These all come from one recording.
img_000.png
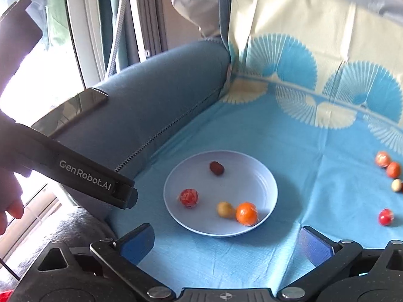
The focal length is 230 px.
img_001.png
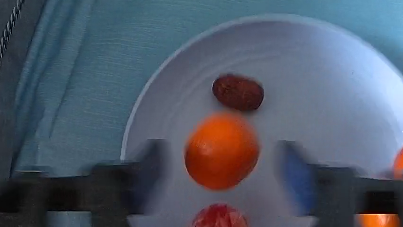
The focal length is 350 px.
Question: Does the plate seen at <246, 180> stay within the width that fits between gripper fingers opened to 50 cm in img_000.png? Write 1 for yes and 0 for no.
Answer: 1

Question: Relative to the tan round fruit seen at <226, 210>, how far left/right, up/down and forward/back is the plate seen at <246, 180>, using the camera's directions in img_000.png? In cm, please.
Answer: Right: 3.8 cm, up: 4.7 cm and forward: 6.6 cm.

